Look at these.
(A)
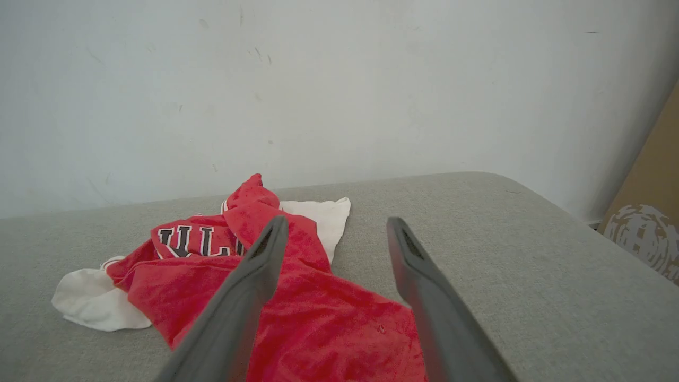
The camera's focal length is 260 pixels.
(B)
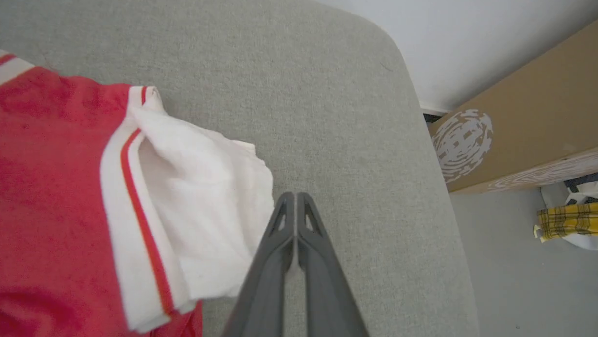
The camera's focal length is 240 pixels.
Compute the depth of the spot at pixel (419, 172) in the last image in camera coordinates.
About 266 mm.
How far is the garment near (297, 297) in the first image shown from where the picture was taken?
About 189 mm.
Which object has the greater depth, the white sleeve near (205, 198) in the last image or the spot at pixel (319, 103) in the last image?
The spot at pixel (319, 103) in the last image.
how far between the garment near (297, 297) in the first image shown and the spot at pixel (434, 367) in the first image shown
About 142 mm.
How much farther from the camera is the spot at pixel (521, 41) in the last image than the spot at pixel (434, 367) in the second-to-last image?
486 mm.
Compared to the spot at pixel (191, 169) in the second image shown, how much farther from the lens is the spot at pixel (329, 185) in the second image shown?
About 85 mm.
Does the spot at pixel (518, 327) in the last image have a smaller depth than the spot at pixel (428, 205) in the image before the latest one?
No.
